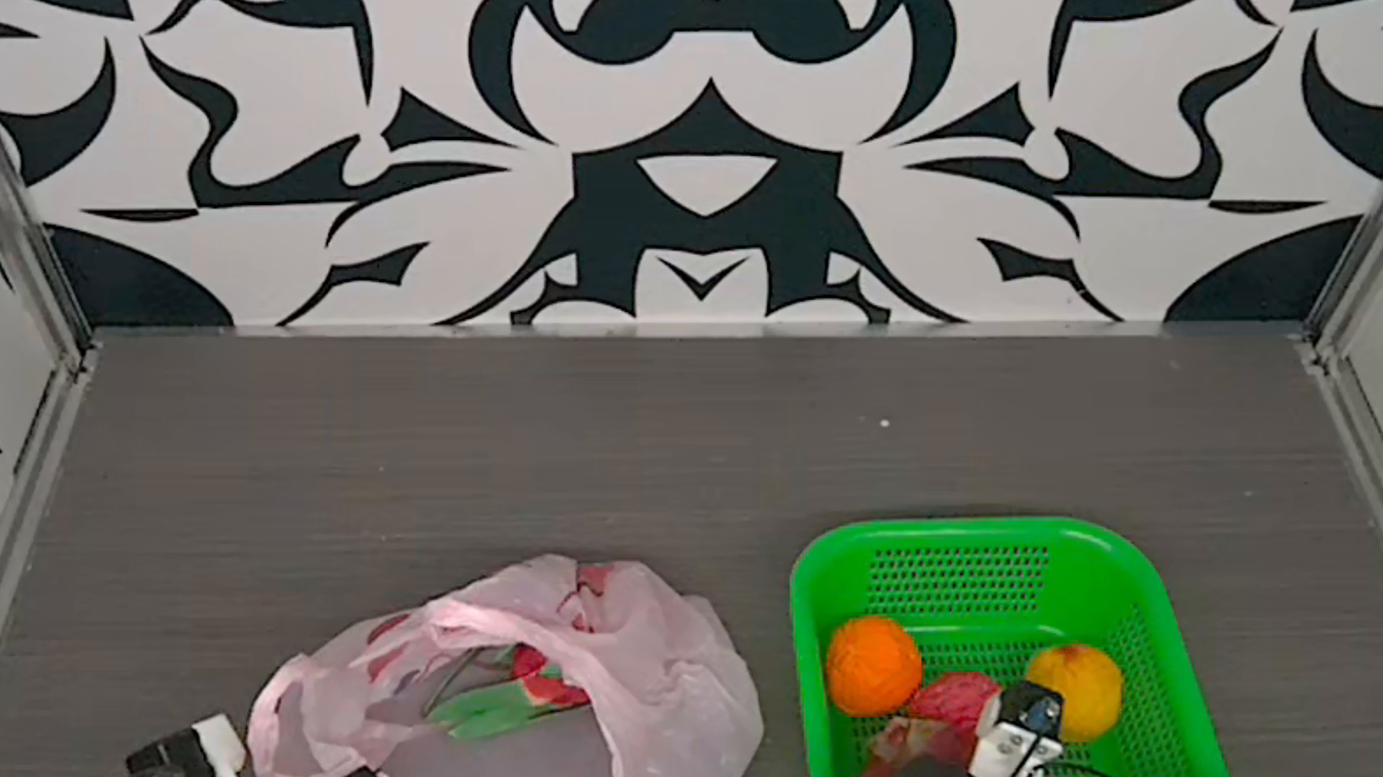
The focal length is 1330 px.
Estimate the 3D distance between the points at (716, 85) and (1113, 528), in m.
0.476
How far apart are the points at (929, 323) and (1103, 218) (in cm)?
18.6
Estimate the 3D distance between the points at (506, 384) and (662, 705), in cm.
51.6
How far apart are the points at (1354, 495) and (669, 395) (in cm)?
60.2
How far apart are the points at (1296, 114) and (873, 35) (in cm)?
37.7
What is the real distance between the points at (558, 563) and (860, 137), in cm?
47.2
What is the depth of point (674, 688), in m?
0.869
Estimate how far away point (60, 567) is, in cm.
112.3
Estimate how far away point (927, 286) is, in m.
1.262
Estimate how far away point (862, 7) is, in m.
1.044
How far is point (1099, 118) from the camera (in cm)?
113.3
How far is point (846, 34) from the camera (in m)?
1.061
